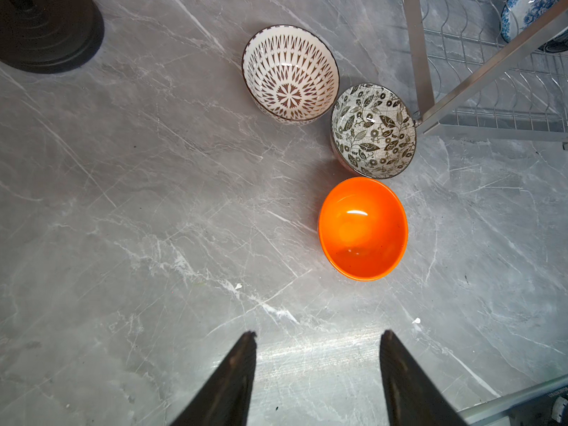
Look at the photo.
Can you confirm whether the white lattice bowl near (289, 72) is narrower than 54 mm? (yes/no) no
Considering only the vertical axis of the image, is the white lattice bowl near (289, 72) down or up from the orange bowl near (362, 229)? up
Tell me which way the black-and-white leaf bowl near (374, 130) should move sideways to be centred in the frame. left
